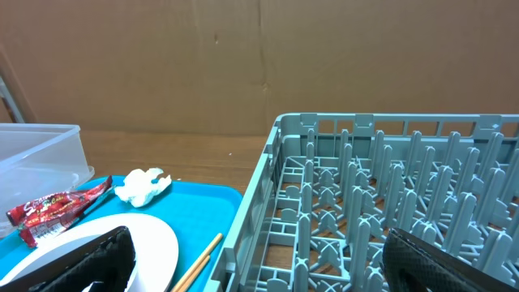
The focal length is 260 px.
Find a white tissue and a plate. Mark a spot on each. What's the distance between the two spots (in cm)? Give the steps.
White tissue: at (139, 191), depth ≈ 40.7 cm
Plate: at (154, 238), depth ≈ 32.7 cm
Gap across the image ≈ 7.1 cm
Depth gap = 40.7 - 32.7 = 8.0 cm
Distance = sqrt(gap across the image^2 + depth gap^2) = sqrt(7.1^2 + 8.0^2) = 10.7 cm
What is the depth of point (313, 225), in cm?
34.4
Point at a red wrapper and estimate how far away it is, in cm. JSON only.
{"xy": [44, 217], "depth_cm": 35.7}
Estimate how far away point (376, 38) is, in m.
0.501
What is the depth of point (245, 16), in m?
0.538
